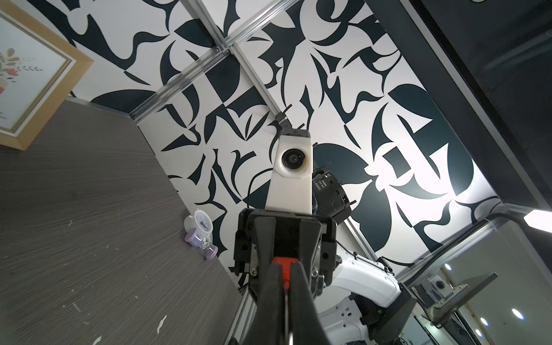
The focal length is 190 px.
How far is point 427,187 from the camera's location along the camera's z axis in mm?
687

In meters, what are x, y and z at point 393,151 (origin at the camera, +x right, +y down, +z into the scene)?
(0.398, -0.044, 0.694)

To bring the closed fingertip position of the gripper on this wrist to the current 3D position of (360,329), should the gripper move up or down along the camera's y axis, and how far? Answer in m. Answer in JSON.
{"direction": "down", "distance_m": 0.245}

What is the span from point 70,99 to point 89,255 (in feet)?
1.40

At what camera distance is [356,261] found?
0.35 m

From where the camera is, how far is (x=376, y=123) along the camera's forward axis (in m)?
0.70

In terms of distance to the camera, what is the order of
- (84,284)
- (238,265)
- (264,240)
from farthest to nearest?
(84,284) → (238,265) → (264,240)

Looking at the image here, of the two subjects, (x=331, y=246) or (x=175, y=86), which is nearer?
(x=331, y=246)

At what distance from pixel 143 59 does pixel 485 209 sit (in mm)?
1220

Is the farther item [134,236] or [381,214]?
[381,214]

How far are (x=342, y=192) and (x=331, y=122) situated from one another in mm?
491

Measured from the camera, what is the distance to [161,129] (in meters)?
0.75

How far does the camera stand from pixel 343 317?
392 millimetres

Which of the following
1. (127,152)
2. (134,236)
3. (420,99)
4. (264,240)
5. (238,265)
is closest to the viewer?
(264,240)

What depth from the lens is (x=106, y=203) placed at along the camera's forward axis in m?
0.43

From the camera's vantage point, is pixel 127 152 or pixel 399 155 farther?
pixel 399 155

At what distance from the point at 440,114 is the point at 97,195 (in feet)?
3.36

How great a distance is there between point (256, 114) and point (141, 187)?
0.42m

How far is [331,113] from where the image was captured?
0.71m

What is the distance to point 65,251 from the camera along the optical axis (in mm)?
319

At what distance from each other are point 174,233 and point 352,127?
660mm

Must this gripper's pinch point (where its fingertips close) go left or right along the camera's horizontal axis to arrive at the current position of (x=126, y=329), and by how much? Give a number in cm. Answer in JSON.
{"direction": "left", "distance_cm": 26.8}

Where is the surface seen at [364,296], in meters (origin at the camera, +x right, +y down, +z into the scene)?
(0.149, 0.224, 0.352)

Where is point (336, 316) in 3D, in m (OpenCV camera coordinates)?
(0.110, 0.294, 0.400)

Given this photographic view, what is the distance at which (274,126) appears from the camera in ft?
2.37

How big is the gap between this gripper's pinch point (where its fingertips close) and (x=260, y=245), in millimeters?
67

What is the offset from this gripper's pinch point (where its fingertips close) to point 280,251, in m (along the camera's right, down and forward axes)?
(-0.001, 0.026, 0.088)
